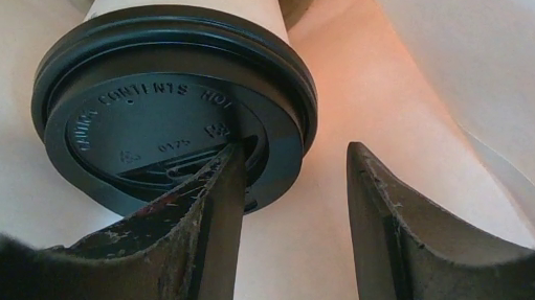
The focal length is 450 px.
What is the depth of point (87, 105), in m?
0.125
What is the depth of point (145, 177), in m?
0.150
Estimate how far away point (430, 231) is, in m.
0.080
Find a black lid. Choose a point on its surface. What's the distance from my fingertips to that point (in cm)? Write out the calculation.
Where the fingertips would meet: at (296, 152), depth ≈ 14.9 cm
Black lid: at (170, 81), depth ≈ 12.0 cm
Forward = object depth - fingertip depth = 12.0 - 14.9 = -2.9 cm
Right of the fingertips ≈ -3.3 cm
Down from the fingertips ≈ -2.3 cm
Straight-line distance = sqrt(forward^2 + right^2 + down^2) = sqrt((-2.9)^2 + (-3.3)^2 + (-2.3)^2) = 5.0 cm
